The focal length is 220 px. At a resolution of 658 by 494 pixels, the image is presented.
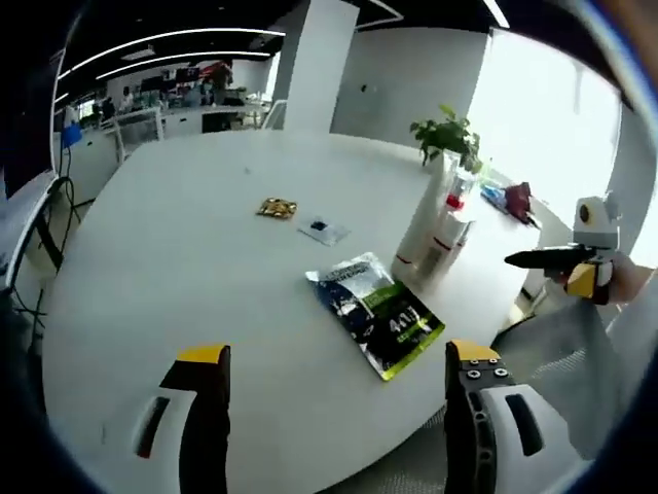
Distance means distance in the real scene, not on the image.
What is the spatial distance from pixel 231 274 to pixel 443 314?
0.944 ft

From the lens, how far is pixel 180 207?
33.1 centimetres

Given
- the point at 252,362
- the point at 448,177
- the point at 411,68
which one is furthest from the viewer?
the point at 411,68

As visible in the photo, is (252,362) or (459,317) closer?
(252,362)

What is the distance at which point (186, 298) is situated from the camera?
0.204 metres

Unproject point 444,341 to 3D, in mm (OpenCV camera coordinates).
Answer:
(140, 119, 232)

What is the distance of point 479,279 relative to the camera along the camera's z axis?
34.9 centimetres

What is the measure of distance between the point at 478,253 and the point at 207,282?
0.530 m

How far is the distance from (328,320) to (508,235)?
74.6 centimetres

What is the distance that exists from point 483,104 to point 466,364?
110.52 inches

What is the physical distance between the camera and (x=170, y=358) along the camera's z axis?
0.481ft

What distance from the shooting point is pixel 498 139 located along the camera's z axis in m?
1.662

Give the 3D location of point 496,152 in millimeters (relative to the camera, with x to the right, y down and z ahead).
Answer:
(1787, -1036, 1743)

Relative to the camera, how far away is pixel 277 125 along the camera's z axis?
8.040 ft

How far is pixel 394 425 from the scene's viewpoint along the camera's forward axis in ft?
0.481

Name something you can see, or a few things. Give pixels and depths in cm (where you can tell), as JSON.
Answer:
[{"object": "potted plant", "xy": [444, 136], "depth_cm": 81.9}, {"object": "small brown packet", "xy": [277, 208], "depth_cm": 38.2}, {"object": "small clear packet", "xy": [323, 230]}]

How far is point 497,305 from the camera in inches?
11.88

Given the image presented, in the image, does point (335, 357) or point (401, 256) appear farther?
point (401, 256)
